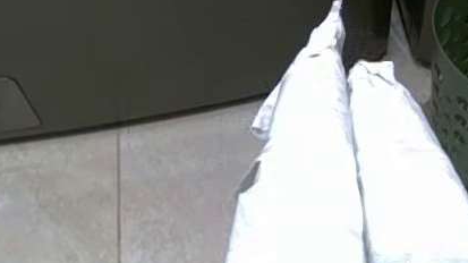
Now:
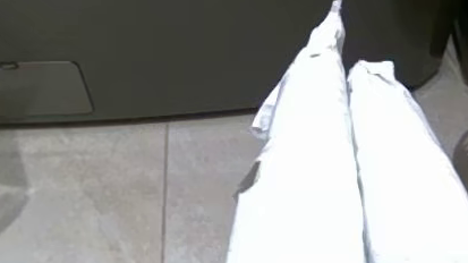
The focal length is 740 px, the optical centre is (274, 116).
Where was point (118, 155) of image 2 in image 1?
[72, 166]
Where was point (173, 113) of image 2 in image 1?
[123, 119]
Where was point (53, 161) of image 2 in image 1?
[8, 177]
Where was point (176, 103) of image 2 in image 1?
[123, 109]
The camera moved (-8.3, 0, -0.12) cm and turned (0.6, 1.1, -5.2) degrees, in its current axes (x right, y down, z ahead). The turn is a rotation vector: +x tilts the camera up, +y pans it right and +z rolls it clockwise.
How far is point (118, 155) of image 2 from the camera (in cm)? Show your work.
Match in image 1: (72, 166)
Lens distortion: small
With the camera's turn undone = (72, 166) rotated by (-0.6, -1.1, 5.2) degrees = (52, 155)
Disparity in x = 52 - 118 = -66 px
Pixels from centre = 52 - 274 = -222 px
Depth = (focal length * move right - pixels from centre * move ahead) / disparity = (740 * (-8.3) - (-222) * (-0.12)) / (-66) = (-6142 - 26.64) / (-66) = -6168.64 / (-66) = 93.5 cm
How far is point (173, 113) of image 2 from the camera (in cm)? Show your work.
Match in image 1: (123, 119)
Lens distortion: small
With the camera's turn undone = (123, 119) rotated by (-0.6, -1.1, 5.2) degrees = (108, 112)
Disparity in x = 108 - 173 = -65 px
Pixels from centre = 108 - 274 = -166 px
Depth = (focal length * move right - pixels from centre * move ahead) / disparity = (740 * (-8.3) - (-166) * (-0.12)) / (-65) = (-6142 - 19.92) / (-65) = -6161.92 / (-65) = 94.8 cm
